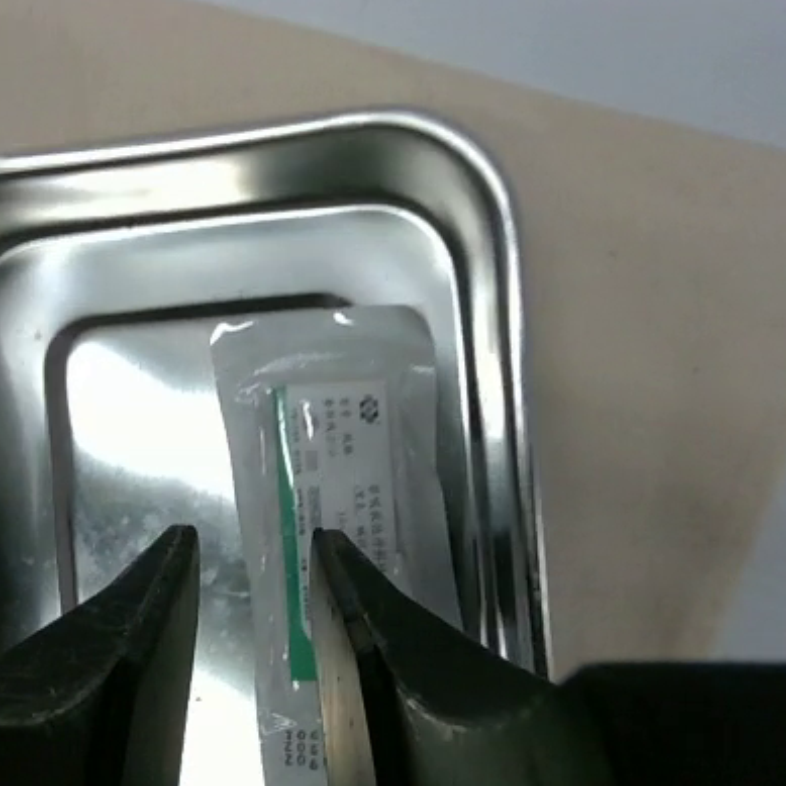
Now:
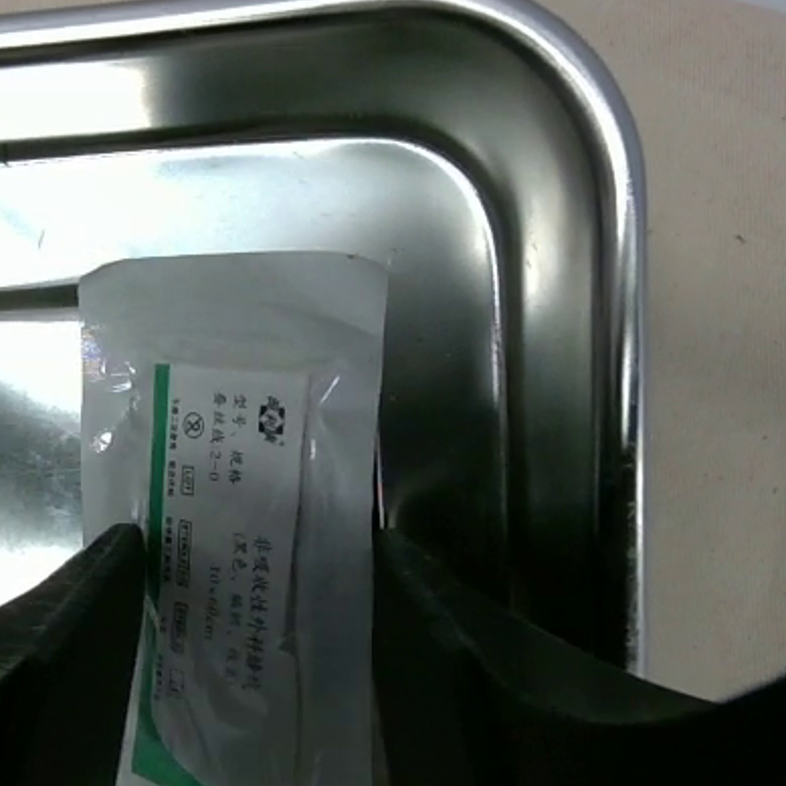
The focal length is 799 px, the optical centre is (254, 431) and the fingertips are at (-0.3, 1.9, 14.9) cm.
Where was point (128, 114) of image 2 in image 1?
[211, 195]
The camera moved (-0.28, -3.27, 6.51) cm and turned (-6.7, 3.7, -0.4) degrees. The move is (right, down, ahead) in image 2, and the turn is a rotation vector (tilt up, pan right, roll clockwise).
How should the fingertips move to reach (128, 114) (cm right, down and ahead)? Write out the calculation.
In image 1: (211, 195)
Lens distortion: small
With the camera's turn undone = (211, 195) rotated by (6.7, -3.7, 0.4) degrees = (158, 87)
Parallax in x = 158 - 128 = 30 px
Pixels from centre = 158 - 254 = -96 px
Depth = (focal length * move right - pixels from centre * move ahead) / parallax = (799 * (-0.28) - (-96) * 6.51) / 30 = (-223.72 - (-624.96)) / 30 = 401.24 / 30 = 13.4 cm
Right of the camera = (x - centre x) * depth / focal length = (128 - 254) * 13.4 / 799 = -2.1 cm
Down from the camera = (y - centre y) * depth / focal length = (114 - 431) * 13.4 / 799 = -5.3 cm
From the fingertips = (right, down, depth) - fingertips = (-2.1, -5.3, 13.4) - (-0.3, 1.9, 14.9) = (-1.8, -7.2, -1.5) cm
Would the fingertips close on that exact spot? no
